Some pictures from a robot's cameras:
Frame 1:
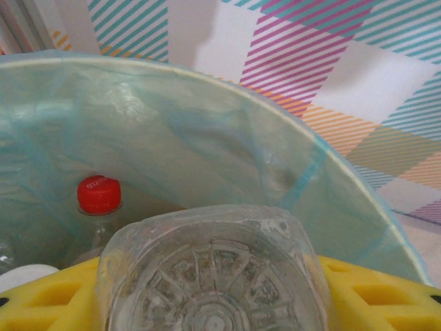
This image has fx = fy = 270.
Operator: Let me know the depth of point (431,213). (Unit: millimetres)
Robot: 453 millimeters
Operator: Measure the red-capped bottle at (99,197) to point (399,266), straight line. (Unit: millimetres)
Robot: 177 millimeters
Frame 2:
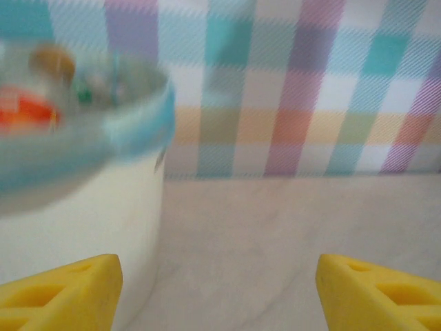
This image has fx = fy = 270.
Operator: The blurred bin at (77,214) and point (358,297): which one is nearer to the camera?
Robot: point (358,297)
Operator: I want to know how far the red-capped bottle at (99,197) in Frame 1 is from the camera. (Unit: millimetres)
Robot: 190 millimeters
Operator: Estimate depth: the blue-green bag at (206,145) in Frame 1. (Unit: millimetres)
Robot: 166 millimeters
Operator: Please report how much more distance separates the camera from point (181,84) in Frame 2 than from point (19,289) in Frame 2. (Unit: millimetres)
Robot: 475 millimeters
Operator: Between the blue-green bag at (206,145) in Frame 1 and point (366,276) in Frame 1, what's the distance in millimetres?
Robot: 113 millimeters
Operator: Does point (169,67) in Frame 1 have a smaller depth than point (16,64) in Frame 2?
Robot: yes
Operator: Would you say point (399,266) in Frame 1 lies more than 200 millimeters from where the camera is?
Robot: no
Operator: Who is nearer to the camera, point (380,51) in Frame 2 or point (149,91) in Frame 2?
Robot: point (149,91) in Frame 2
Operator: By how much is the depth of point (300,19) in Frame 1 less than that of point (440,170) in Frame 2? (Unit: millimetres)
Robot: 571 millimeters
